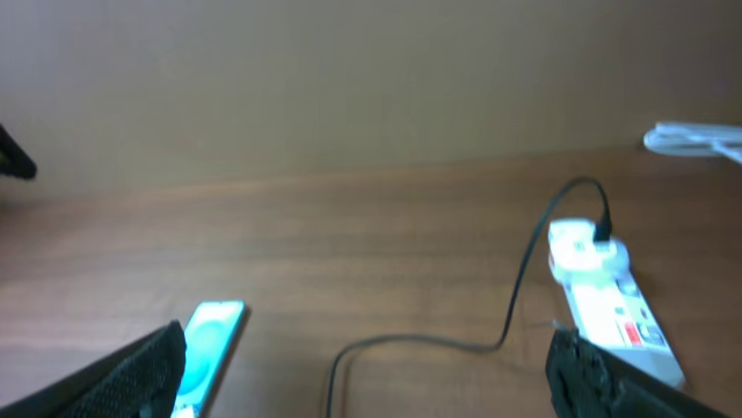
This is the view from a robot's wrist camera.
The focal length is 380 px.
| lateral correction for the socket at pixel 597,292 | right |
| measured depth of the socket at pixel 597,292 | 14.7 inches |
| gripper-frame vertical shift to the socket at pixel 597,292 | 6.3 inches down |
